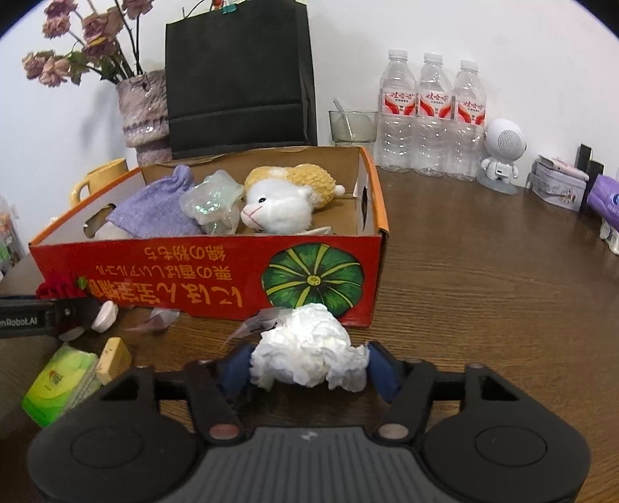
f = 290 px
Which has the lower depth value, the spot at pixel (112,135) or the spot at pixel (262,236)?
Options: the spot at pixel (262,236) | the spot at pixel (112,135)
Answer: the spot at pixel (262,236)
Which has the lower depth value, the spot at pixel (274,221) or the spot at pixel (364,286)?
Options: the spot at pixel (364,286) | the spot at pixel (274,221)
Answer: the spot at pixel (364,286)
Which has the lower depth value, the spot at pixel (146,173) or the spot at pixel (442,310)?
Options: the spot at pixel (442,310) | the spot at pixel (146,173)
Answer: the spot at pixel (442,310)
